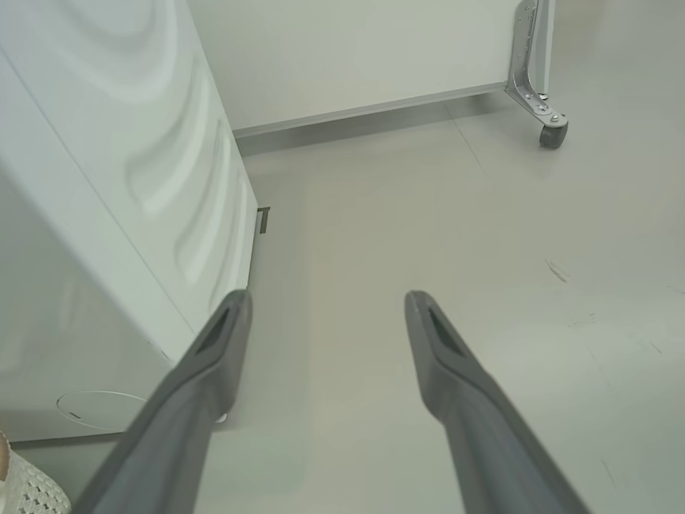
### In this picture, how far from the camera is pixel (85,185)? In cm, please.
26.8

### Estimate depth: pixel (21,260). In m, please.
0.246

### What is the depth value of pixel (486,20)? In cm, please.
88.4

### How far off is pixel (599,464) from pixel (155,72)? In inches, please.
23.7

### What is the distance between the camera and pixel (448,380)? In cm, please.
8.9

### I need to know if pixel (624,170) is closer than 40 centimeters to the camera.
no

